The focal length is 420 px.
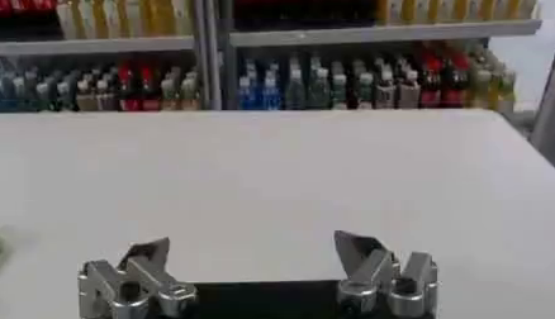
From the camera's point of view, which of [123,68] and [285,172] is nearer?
[285,172]

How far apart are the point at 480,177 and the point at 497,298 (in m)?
0.17

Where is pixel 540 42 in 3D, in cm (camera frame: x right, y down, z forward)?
(109.8, -49.1, 183.4)

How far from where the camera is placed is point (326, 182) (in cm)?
45.0

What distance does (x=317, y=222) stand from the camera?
0.40 meters

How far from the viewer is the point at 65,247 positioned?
364mm

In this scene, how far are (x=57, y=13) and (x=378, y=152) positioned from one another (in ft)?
3.89

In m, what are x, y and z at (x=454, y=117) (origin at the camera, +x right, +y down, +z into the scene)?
(0.237, -0.057, 0.584)

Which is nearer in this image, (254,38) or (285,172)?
(285,172)

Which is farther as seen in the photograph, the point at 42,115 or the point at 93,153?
the point at 42,115

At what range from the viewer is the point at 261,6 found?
124.9cm

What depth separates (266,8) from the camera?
1252 mm

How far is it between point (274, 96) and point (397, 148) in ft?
2.85

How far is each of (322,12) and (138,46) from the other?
56.9cm

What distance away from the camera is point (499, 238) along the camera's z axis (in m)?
0.37

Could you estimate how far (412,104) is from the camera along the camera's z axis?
134.6cm

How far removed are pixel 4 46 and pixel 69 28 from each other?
219 mm

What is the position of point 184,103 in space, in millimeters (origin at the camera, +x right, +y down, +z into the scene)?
(-310, -187, 1372)

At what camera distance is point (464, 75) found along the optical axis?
1312 millimetres

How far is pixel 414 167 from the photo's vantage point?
47.5 cm

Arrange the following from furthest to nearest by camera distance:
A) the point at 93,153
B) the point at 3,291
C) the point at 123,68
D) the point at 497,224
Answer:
the point at 123,68 → the point at 93,153 → the point at 497,224 → the point at 3,291

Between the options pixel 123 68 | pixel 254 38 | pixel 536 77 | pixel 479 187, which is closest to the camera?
pixel 479 187

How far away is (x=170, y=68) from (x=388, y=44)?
2.532 ft
